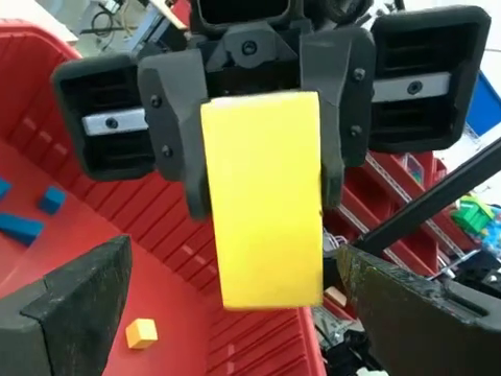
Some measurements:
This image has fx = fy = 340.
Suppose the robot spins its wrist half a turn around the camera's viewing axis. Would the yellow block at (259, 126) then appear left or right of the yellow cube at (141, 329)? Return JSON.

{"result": "left"}

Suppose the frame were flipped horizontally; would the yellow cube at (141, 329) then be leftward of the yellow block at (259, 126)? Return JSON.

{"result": "no"}

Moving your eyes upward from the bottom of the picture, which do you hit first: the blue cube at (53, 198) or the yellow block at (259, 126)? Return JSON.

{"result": "the blue cube"}

